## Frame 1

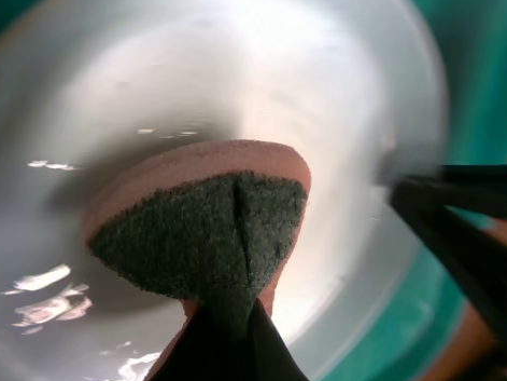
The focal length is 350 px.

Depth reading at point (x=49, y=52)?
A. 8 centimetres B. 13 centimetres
A
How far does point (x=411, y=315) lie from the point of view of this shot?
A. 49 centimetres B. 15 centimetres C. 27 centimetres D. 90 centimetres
C
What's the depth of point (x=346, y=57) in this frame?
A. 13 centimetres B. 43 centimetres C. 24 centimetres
A
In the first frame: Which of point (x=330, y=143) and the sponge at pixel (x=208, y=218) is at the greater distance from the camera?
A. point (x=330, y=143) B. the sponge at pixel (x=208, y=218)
A
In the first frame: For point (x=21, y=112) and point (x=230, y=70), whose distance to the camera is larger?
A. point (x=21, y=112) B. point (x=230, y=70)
B
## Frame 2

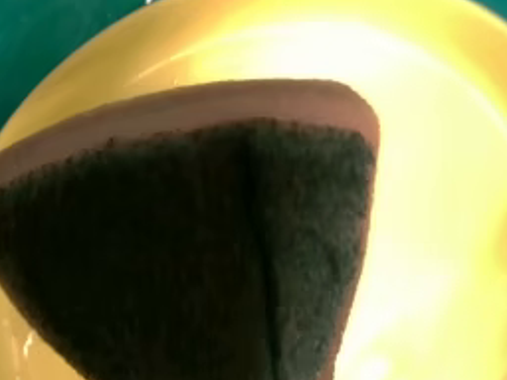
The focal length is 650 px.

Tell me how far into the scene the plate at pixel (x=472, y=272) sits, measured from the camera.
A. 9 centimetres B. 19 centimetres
B
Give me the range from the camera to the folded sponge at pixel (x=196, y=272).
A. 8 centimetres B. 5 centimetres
A
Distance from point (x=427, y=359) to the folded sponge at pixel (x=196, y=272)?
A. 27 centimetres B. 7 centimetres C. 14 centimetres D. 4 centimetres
C
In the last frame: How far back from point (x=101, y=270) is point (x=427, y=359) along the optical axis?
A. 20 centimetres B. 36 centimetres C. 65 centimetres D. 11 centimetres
D
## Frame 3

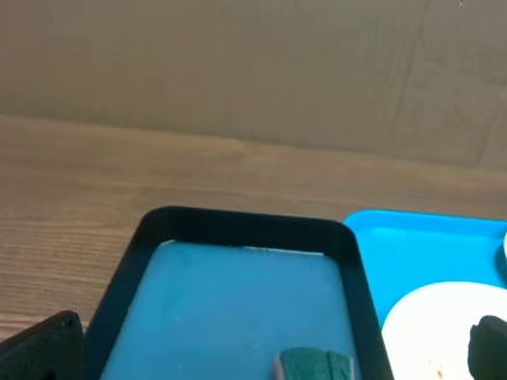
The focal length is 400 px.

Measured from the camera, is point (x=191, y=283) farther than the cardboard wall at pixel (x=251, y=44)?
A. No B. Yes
A
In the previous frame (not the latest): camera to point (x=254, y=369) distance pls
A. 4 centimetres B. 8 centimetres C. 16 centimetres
B
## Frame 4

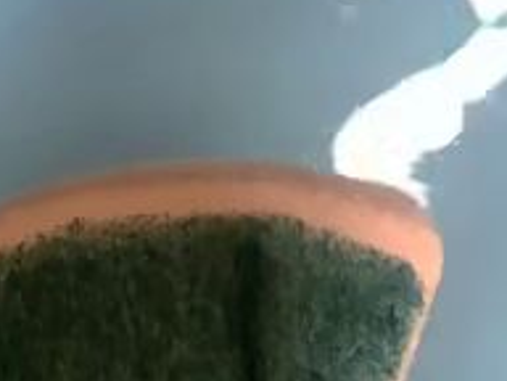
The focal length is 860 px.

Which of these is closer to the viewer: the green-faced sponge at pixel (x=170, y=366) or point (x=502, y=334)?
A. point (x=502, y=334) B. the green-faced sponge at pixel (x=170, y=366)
B
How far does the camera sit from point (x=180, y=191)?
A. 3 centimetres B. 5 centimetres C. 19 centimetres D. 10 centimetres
C
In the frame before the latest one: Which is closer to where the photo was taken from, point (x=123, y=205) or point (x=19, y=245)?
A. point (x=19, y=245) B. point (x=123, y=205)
A
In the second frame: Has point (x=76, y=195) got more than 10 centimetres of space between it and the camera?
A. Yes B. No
B
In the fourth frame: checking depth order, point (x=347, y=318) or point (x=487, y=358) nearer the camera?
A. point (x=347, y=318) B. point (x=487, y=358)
A
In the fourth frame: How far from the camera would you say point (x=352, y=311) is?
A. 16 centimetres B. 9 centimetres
B
